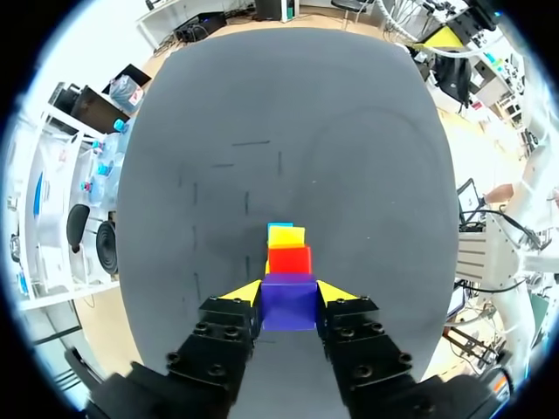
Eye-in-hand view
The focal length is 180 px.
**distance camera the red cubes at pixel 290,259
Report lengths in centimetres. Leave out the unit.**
12.6

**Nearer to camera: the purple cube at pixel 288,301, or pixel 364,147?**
purple cube at pixel 288,301

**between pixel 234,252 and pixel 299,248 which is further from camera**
pixel 234,252

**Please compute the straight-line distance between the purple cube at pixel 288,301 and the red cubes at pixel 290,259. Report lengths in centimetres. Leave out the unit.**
3.6

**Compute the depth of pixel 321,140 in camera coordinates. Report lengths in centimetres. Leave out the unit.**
25.6

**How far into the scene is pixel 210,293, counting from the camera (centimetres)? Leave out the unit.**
24.0

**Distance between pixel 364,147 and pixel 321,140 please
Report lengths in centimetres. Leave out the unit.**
6.8

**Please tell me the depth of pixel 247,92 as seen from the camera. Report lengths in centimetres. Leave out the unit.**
26.8

